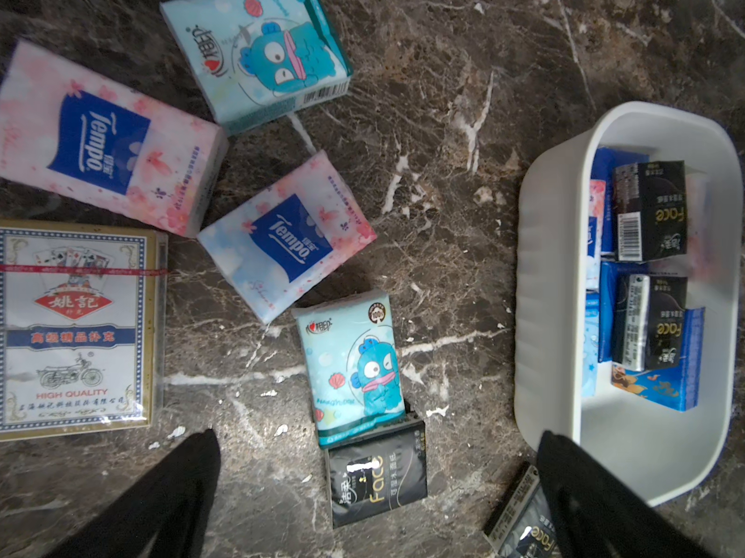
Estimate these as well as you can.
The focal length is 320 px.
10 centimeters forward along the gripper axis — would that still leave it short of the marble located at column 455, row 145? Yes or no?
yes
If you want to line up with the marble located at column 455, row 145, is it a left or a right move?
right
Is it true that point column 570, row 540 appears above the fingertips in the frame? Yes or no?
no
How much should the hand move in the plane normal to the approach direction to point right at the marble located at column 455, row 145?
4.9 centimeters to the right and 6.2 centimeters up
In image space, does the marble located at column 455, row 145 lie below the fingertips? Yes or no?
no
